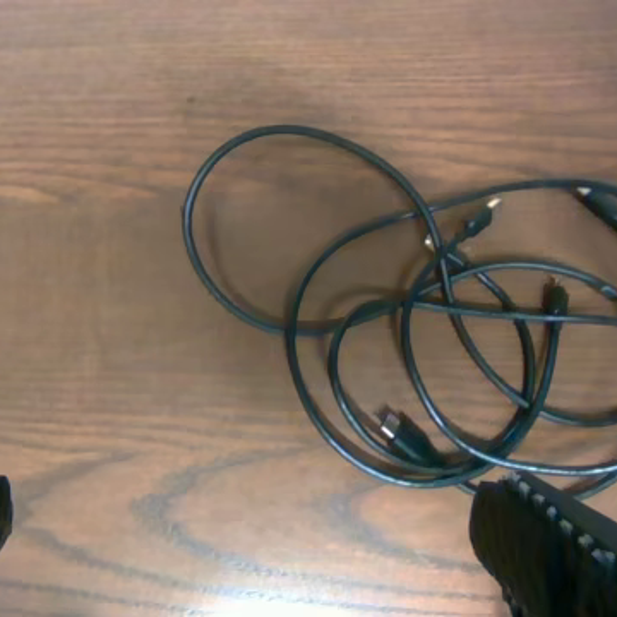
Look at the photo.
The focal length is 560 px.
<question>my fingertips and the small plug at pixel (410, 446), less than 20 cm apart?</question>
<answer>Nope</answer>
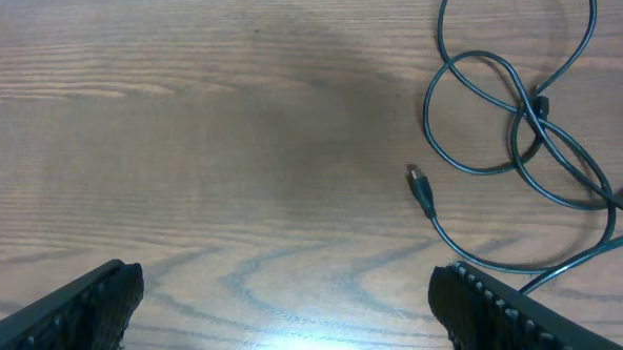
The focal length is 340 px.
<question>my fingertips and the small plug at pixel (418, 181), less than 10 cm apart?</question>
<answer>Nope</answer>
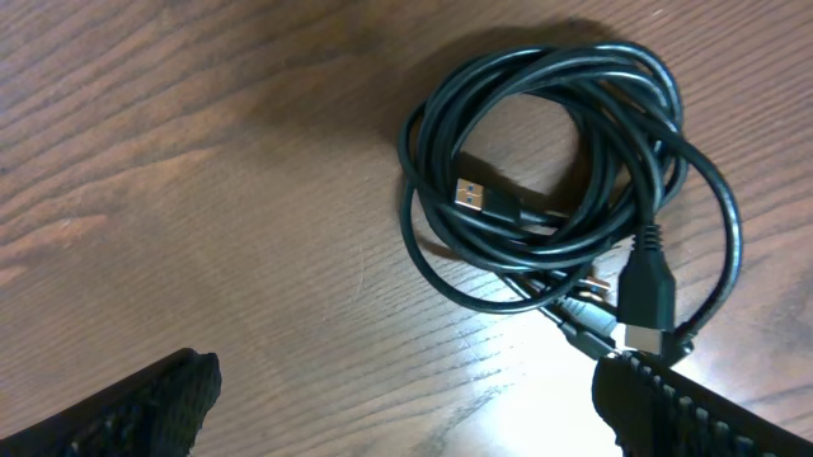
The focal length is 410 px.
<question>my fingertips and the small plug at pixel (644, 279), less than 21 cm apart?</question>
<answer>Yep</answer>
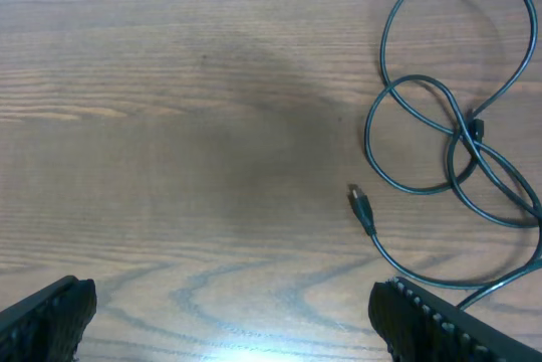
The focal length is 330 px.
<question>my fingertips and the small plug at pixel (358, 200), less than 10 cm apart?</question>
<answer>Nope</answer>
